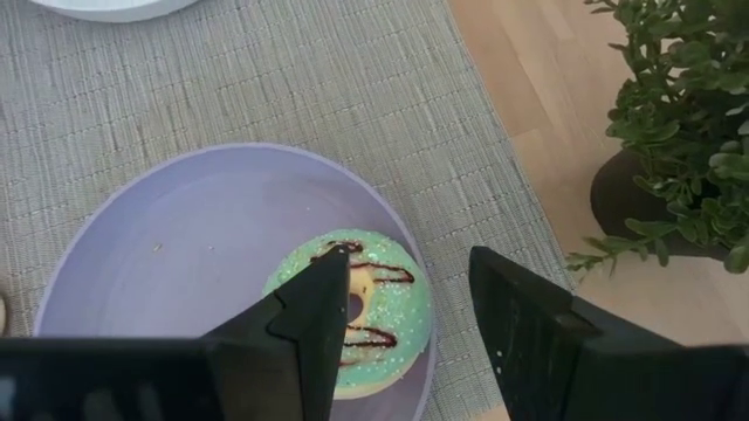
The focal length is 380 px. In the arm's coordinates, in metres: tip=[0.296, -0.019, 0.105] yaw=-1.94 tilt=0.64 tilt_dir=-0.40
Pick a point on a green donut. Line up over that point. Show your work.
Green donut: at (368, 311)
Where the gripper would land: (393, 294)
Error right in the picture ≈ -0.012 m
Error up in the picture ≈ -0.008 m
Picture right, in the arm's axes = (cos(yaw), sin(yaw)) = (cos(-1.94), sin(-1.94)) = (-0.361, -0.933)
Picture up, in the arm's axes = (-sin(yaw), cos(yaw)) = (0.933, -0.361)
Move = error right × picture right + error up × picture up = -0.012 × (-0.361, -0.933) + (-0.008) × (0.933, -0.361) = (-0.003, 0.014) m
Target = tip + move = (0.296, -0.019) + (-0.003, 0.014) = (0.293, -0.005) m
Length of the move = √((-0.003)² + 0.014²) = 0.014 m
Lined up before the move (within 0.02 m)? 0.014 < 0.02, so yes
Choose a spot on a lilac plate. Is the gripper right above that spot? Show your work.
Lilac plate: at (174, 246)
Where the gripper would land: (393, 294)
Error right in the picture ≈ -0.123 m
Error up in the picture ≈ 0.030 m
Picture right, in the arm's axes = (cos(yaw), sin(yaw)) = (cos(-1.94), sin(-1.94)) = (-0.361, -0.933)
Picture up, in the arm's axes = (-sin(yaw), cos(yaw)) = (0.933, -0.361)
Move = error right × picture right + error up × picture up = -0.123 × (-0.361, -0.933) + 0.030 × (0.933, -0.361) = (0.072, 0.104) m
Target = tip + move = (0.296, -0.019) + (0.072, 0.104) = (0.368, 0.085) m
Length of the move = √(0.072² + 0.104²) = 0.126 m
Lined up (within 0.02 m)? 0.126 ≥ 0.02, so no
